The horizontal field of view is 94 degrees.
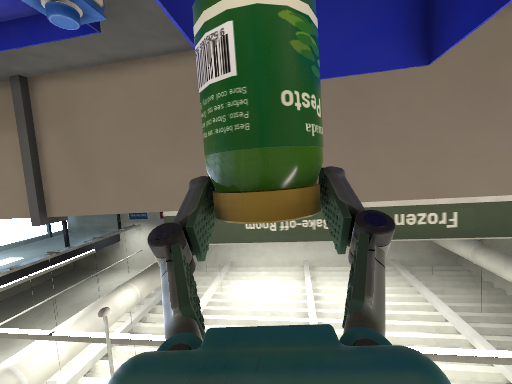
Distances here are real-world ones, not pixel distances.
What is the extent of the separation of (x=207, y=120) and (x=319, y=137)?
5.4 centimetres

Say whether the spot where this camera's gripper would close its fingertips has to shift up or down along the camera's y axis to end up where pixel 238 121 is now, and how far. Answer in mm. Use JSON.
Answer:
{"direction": "up", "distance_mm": 34}

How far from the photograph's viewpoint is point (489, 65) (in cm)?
46.9

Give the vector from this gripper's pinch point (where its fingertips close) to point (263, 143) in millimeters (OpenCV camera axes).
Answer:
(-3, -24, -37)

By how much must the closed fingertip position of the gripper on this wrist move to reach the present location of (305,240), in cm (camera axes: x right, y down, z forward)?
(73.7, 72.4, 342.5)

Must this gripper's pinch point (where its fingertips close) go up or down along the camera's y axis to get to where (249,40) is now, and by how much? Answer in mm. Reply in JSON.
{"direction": "up", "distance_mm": 66}

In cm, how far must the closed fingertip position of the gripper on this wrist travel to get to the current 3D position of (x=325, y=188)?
3.3

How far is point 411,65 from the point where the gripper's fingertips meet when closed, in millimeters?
327

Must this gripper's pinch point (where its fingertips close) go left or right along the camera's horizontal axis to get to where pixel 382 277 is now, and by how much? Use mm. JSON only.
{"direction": "right", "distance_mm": 39}

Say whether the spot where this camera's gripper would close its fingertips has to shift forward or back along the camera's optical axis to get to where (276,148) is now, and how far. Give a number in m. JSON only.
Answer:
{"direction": "back", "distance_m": 0.036}

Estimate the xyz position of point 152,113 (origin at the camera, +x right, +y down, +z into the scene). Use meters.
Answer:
(-0.257, -0.195, 0.589)

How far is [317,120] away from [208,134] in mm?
52

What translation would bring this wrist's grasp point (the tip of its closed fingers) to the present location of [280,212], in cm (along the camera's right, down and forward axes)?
(0.5, 0.5, -3.1)

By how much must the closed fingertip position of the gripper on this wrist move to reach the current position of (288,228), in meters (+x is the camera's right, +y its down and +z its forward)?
(0.485, 0.547, 3.447)

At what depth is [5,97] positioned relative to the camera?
65.2 cm

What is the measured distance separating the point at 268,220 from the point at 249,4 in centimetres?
8.9

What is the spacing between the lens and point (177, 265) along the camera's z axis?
88 millimetres

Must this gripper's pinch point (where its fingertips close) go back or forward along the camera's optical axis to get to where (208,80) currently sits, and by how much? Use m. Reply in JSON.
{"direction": "back", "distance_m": 0.030}

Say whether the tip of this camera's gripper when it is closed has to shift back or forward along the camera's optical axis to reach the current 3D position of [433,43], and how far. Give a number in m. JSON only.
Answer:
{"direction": "forward", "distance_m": 0.168}

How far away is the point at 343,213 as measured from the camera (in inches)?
4.03
